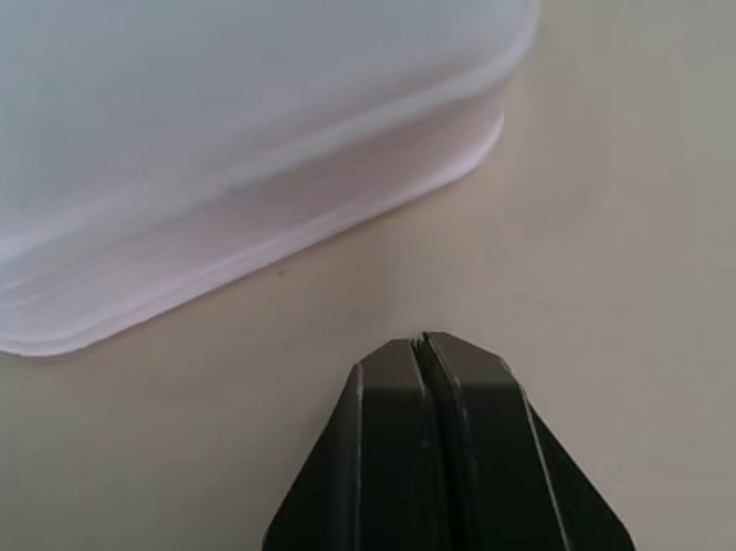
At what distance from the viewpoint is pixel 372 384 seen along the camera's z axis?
7.4 cm

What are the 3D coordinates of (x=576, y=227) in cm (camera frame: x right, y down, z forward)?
(3.1, -0.7, 11.0)

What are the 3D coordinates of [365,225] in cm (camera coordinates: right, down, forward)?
(0.0, -0.7, 10.9)

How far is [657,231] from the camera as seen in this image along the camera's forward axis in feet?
0.361

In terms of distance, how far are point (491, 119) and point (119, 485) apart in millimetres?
70

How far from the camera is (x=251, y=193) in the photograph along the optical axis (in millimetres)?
88

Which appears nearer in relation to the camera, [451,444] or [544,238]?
[451,444]

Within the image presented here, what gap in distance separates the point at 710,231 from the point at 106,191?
0.277 ft

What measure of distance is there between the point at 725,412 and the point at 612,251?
1.06 inches

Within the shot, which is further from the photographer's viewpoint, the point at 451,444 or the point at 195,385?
the point at 195,385

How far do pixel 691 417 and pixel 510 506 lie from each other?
0.164ft

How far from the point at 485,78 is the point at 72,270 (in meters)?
0.054

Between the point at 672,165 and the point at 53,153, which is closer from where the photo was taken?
the point at 53,153

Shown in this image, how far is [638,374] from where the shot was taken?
101 mm

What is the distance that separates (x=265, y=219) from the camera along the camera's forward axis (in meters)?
0.095

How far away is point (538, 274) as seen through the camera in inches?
4.21

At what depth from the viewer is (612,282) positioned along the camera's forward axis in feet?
0.349

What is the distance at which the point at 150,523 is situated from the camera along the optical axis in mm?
92

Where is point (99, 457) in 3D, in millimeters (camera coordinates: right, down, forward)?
(-35, 24, 96)

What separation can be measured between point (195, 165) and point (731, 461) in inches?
3.05

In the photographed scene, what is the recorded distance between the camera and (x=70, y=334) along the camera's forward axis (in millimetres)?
97
